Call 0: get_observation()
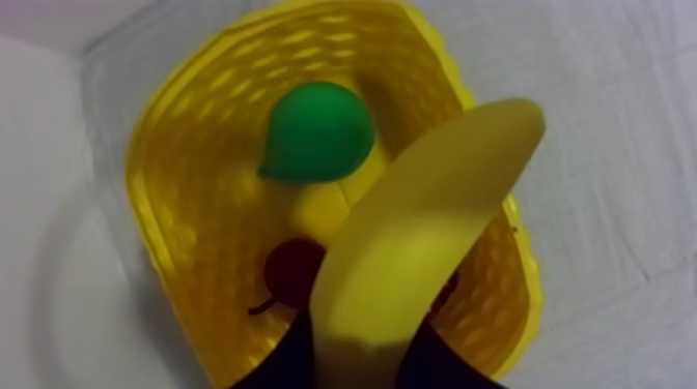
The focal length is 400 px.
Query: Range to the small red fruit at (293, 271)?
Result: 0.259 m
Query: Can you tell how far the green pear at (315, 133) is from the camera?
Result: 0.231 m
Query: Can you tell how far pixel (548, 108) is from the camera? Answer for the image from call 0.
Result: 0.269 m
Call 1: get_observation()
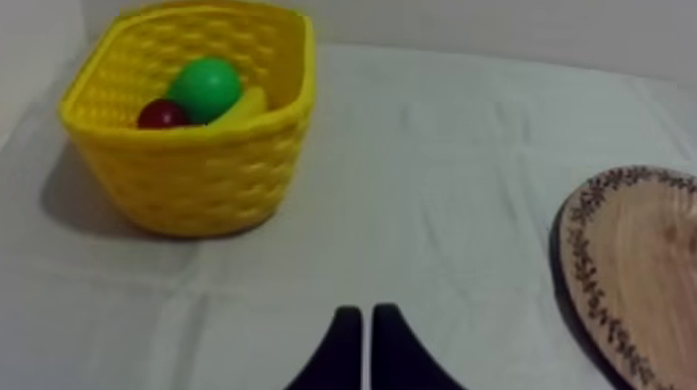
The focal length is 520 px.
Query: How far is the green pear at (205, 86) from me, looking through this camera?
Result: 0.427 m
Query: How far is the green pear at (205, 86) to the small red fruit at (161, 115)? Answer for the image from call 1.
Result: 0.048 m
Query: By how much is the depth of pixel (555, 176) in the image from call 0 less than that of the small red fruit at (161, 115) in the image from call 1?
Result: 0.132 m
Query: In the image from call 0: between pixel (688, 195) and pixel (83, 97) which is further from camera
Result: pixel (83, 97)
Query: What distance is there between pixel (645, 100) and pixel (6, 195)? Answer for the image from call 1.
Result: 0.721 m
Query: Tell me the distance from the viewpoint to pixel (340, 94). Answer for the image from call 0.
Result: 0.233 m
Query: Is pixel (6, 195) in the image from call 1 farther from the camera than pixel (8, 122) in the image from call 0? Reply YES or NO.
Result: YES
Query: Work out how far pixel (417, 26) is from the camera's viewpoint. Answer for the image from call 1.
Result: 0.614 m
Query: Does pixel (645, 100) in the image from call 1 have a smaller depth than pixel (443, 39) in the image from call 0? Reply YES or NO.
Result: NO
